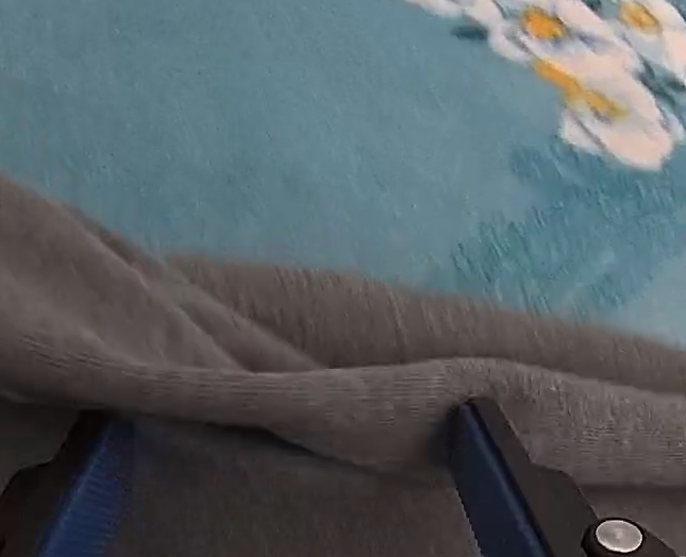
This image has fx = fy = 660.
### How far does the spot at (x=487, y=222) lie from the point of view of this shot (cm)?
The camera is 21.2 cm from the spot at (x=487, y=222).

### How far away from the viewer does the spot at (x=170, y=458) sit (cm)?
13.2 cm or so.

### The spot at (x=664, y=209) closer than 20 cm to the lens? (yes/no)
no

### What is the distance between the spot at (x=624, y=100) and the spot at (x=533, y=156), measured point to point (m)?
The distance is about 0.073 m.

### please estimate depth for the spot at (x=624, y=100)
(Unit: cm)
26.7 cm or so.

